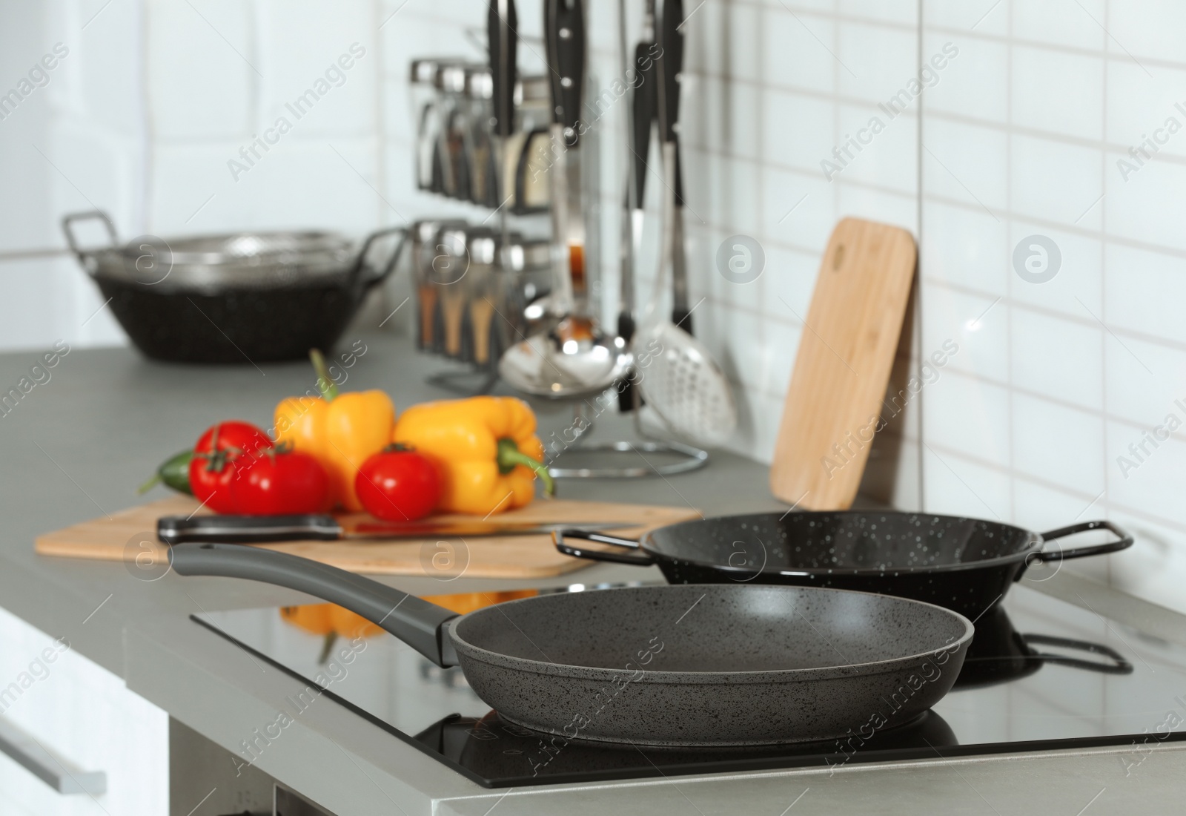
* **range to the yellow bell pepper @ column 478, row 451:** 177 cm
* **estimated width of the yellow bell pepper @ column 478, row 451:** 9 cm
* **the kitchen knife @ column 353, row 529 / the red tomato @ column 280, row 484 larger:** The kitchen knife
